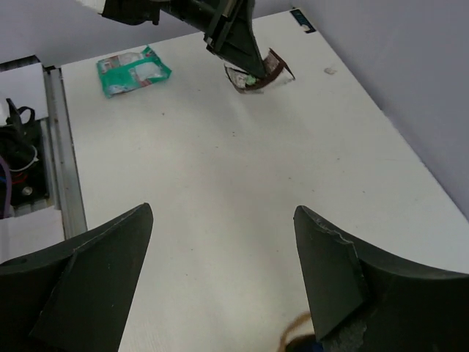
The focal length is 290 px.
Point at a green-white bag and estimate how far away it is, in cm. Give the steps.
Pixel: (133, 69)
Endpoints: (100, 80), (161, 61)
Apparent size = sqrt((161 - 100)^2 + (80 - 61)^2) = 64 px
Actual size: about 15.8 cm
Depth = focal length * actual size / apparent size = 290 * 15.8 / 64 = 71.6 cm
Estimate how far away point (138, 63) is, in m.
0.716
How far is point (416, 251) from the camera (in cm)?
53.3
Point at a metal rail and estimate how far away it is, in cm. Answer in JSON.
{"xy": [64, 161], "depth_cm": 61.7}
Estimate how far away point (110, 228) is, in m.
0.108
